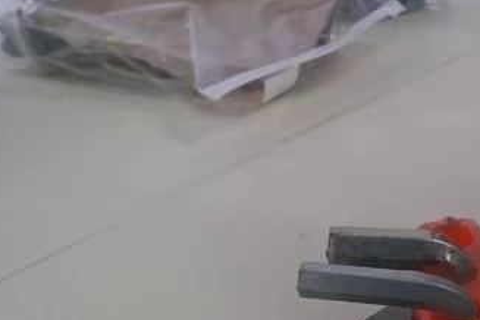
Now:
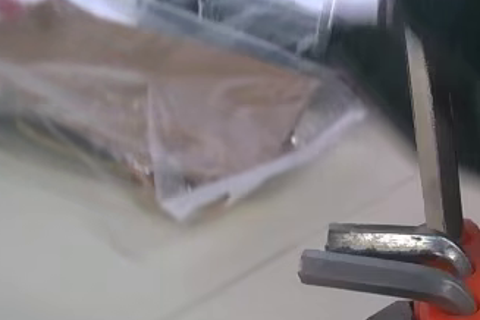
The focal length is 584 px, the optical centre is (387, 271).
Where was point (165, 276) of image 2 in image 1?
[212, 152]
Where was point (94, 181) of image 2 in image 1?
[163, 97]
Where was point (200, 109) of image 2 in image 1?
[241, 23]
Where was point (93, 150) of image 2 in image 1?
[156, 70]
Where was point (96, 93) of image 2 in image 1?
[154, 24]
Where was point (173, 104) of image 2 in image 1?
[218, 23]
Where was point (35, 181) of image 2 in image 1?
[118, 104]
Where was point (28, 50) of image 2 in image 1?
[103, 3]
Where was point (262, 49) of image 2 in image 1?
out of view
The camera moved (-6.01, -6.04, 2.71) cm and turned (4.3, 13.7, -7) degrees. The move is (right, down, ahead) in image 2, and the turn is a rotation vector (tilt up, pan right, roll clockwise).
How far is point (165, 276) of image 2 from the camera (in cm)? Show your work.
Same point in image 1: (212, 152)
Lens distortion: small
Without the rotation = (212, 152) rotated by (-4.3, -13.7, 7) degrees = (64, 156)
Disparity in y = 156 − 276 = -120 px
Pixels from centre = 156 − 271 = -115 px
Depth = (focal length × move down − pixels from centre × move ahead) ÷ disparity = (584 × (-6.04) − (-115) × 2.71) ÷ (-120) = (-3527.36 − (-311.65)) ÷ (-120) = -3215.71 ÷ (-120) = 26.8 cm
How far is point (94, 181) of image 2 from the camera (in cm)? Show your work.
Same point in image 1: (163, 97)
Lens distortion: small
Without the rotation = (163, 97) rotated by (-4.3, -13.7, 7) degrees = (15, 87)
Disparity in y = 87 − 181 = -94 px
Pixels from centre = 87 − 271 = -184 px
Depth = (focal length × move down − pixels from centre × move ahead) ÷ disparity = (584 × (-6.04) − (-184) × 2.71) ÷ (-94) = (-3527.36 − (-498.64)) ÷ (-94) = -3028.72 ÷ (-94) = 32.2 cm
